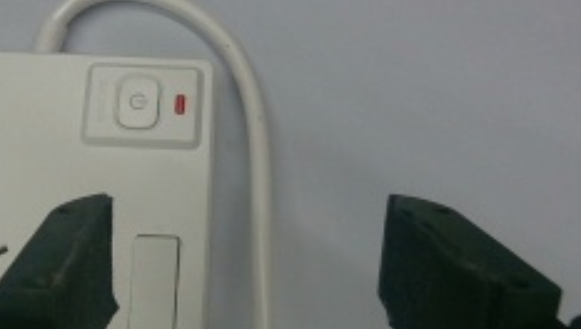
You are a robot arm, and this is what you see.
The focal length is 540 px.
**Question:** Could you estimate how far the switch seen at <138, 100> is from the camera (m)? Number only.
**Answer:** 0.175

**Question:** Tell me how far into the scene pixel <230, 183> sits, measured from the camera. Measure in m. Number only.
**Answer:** 0.196

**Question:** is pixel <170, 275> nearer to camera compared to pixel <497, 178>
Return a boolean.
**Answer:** true

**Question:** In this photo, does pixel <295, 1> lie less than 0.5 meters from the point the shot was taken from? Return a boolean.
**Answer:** true

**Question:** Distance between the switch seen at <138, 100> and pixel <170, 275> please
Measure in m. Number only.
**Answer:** 0.059

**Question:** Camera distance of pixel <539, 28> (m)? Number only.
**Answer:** 0.239

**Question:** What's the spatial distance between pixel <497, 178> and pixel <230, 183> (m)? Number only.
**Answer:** 0.098

